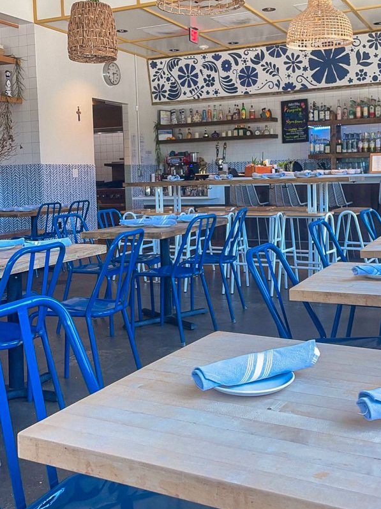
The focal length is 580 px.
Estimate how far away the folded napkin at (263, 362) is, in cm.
118.8
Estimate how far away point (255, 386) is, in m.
1.150
